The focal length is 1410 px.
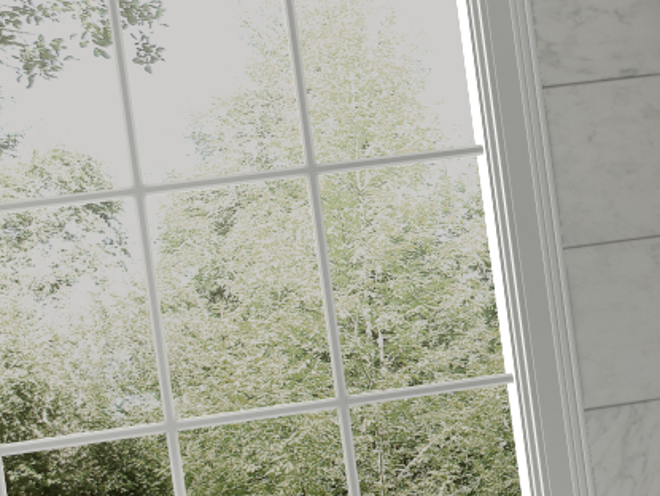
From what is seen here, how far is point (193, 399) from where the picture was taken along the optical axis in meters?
8.13

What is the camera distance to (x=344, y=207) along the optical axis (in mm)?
8246

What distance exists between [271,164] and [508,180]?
5143mm

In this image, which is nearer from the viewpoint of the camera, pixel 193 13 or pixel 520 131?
pixel 520 131

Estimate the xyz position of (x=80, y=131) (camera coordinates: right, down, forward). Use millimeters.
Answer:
(-1418, -661, 8156)

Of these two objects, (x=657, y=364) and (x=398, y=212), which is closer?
(x=657, y=364)

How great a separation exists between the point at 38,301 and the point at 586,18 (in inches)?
215

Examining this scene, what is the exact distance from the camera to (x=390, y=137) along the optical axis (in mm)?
8279

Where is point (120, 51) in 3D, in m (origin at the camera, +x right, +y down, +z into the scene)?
(-0.46, -0.43, 3.12)

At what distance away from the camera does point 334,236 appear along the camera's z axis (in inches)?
324

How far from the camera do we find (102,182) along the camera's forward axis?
26.7 feet

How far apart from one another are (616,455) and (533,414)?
214 millimetres

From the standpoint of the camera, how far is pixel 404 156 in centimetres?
316

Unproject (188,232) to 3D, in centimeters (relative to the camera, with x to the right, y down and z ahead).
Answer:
(-81, -8, 817)

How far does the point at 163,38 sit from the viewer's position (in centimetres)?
821

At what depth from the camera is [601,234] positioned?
3.16 metres

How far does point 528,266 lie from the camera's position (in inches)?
124

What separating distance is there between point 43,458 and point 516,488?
2743mm

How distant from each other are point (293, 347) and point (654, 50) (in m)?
5.20

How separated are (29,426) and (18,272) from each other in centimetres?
88
